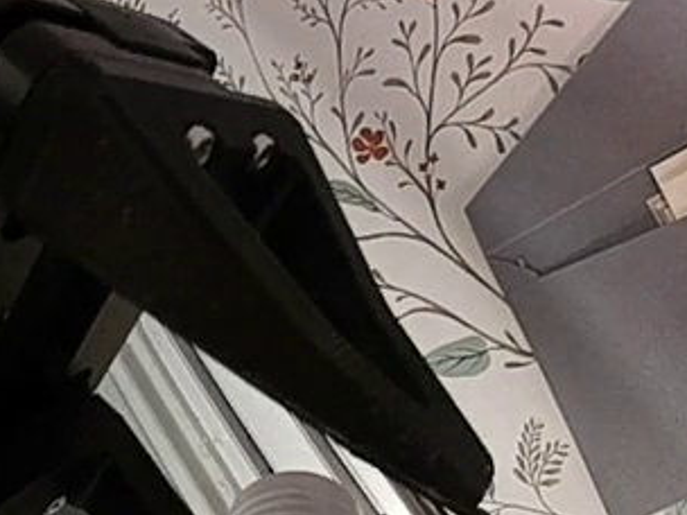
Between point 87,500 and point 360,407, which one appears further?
point 87,500

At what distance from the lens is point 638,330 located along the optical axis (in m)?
0.25

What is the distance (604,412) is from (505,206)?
0.269ft

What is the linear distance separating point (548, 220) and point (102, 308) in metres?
0.18

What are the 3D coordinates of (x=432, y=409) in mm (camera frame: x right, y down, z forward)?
(13, 22, 111)

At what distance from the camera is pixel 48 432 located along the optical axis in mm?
144

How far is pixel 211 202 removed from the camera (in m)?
0.09

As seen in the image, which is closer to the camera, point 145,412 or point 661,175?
point 661,175

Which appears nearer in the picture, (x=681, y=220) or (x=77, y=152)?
(x=77, y=152)

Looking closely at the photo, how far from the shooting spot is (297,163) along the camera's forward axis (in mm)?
131

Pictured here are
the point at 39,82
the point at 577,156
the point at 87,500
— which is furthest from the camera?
the point at 577,156

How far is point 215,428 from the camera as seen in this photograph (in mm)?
329

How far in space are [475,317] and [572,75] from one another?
97 mm

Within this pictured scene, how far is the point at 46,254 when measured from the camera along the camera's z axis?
12.8 centimetres

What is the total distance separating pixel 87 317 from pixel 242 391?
0.19 metres

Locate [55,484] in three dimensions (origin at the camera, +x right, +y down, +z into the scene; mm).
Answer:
(-55, 44, 137)

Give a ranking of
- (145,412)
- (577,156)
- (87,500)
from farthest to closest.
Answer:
(145,412) > (577,156) > (87,500)

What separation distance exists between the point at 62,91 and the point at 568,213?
0.695ft

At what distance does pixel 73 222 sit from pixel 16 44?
25mm

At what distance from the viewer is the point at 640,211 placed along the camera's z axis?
0.841 ft

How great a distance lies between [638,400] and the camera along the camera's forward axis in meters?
0.25

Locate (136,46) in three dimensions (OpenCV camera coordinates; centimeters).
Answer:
(-3.3, -3.4, 11.8)

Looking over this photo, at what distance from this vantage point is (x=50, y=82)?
0.292 feet
